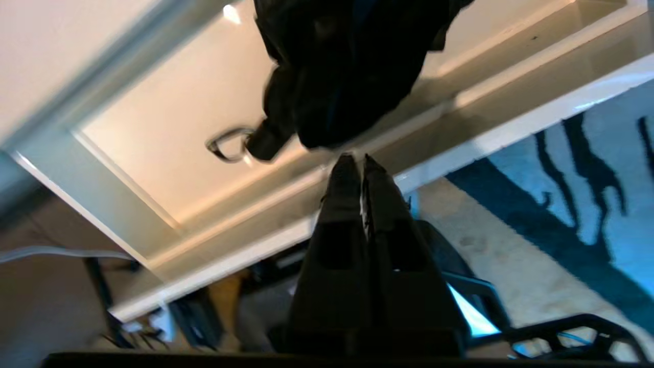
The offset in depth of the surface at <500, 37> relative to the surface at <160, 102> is -71 mm.
